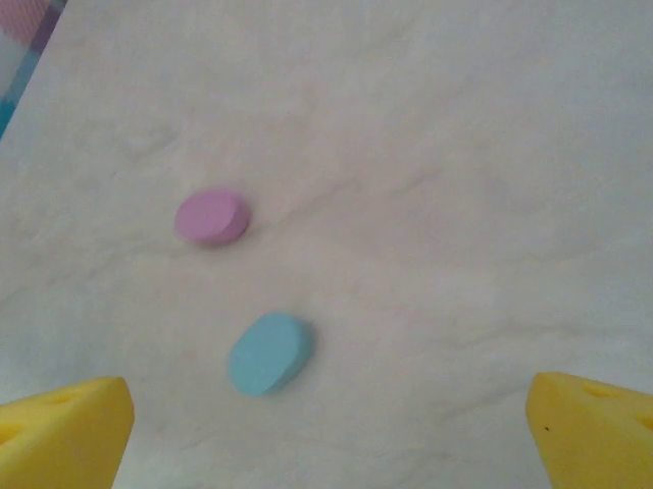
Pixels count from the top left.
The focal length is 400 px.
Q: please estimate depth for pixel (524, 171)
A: 0.249 m
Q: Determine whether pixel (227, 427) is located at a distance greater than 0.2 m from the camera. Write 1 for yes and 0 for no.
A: 1
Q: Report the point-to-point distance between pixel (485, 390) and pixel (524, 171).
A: 0.135 m
